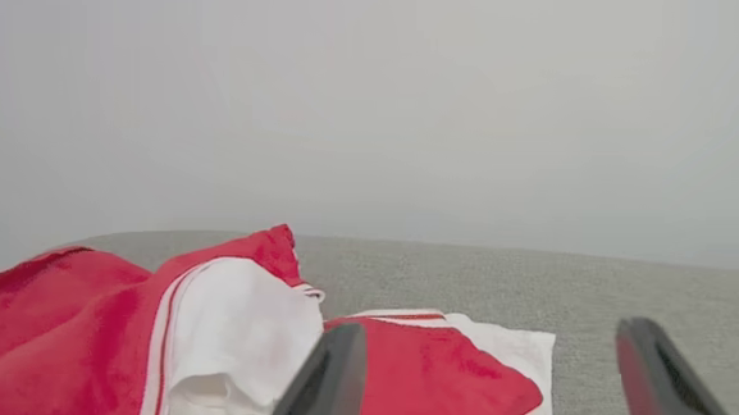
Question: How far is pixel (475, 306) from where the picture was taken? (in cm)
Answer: approximately 38.0 centimetres

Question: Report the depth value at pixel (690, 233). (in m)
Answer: approximately 0.542 metres

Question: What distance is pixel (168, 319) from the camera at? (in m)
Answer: approximately 0.296 metres

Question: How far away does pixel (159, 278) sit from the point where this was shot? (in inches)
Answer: approximately 13.6 inches

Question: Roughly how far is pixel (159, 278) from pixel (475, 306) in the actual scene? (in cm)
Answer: approximately 17.4 centimetres

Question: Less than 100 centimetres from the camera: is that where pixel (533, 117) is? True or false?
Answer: true

